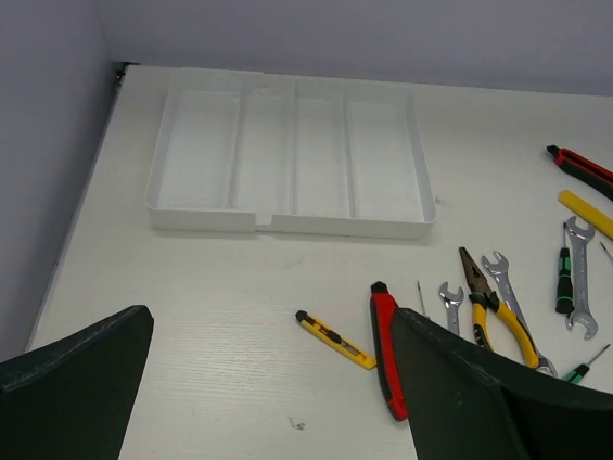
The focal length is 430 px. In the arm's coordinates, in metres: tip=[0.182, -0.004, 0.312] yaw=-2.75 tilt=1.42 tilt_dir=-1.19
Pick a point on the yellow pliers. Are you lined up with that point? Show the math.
Yellow pliers: at (484, 298)
Where the gripper would land if lowered vertically: (263, 446)
Gap right in the picture ≈ 0.253 m
Gap up in the picture ≈ 0.162 m
Picture right, in the arm's axes = (cos(yaw), sin(yaw)) = (cos(-2.75), sin(-2.75)) = (-0.924, -0.382)
Picture up, in the arm's axes = (-sin(yaw), cos(yaw)) = (0.382, -0.924)
Move = gap right × picture right + gap up × picture up = 0.253 × (-0.924, -0.382) + 0.162 × (0.382, -0.924) = (-0.172, -0.246) m
Goal = tip + move = (0.182, -0.004) + (-0.172, -0.246) = (0.010, -0.250) m
Length of the move = √((-0.172)² + (-0.246)²) = 0.300 m
Lined up (within 0.02 m)? 0.300 ≥ 0.02, so no
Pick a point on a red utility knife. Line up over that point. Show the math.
Red utility knife: at (383, 306)
Where the gripper would land if lowered vertically: (263, 446)
Gap right in the picture ≈ 0.129 m
Gap up in the picture ≈ 0.145 m
Picture right, in the arm's axes = (cos(yaw), sin(yaw)) = (cos(-2.75), sin(-2.75)) = (-0.924, -0.382)
Picture up, in the arm's axes = (-sin(yaw), cos(yaw)) = (0.382, -0.924)
Move = gap right × picture right + gap up × picture up = 0.129 × (-0.924, -0.382) + 0.145 × (0.382, -0.924) = (-0.064, -0.183) m
Goal = tip + move = (0.182, -0.004) + (-0.064, -0.183) = (0.118, -0.187) m
Length of the move = √((-0.064)² + (-0.183)²) = 0.194 m
Lined up already (within 0.02 m)? 0.194 ≥ 0.02, so no
